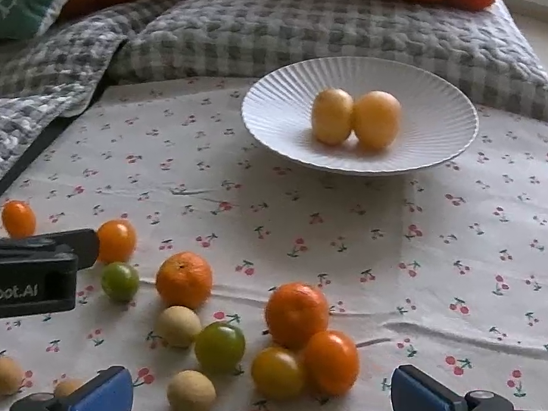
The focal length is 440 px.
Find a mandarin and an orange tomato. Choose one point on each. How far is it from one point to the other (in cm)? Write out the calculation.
Mandarin: pixel (296, 315), depth ≈ 25.2 cm
Orange tomato: pixel (331, 361), depth ≈ 23.4 cm
Difference in the image plane ≈ 2.9 cm
Depth difference = 25.2 - 23.4 = 1.8 cm
Distance = √(difference in the image plane² + depth difference²) = √(2.9² + 1.8²) = 3.4 cm
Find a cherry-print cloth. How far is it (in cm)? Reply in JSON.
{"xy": [534, 251], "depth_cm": 30.4}
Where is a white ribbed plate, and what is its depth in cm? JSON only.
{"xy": [277, 114], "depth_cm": 39.5}
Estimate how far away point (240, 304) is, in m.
0.296
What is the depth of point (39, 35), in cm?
51.0
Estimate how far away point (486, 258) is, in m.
0.305
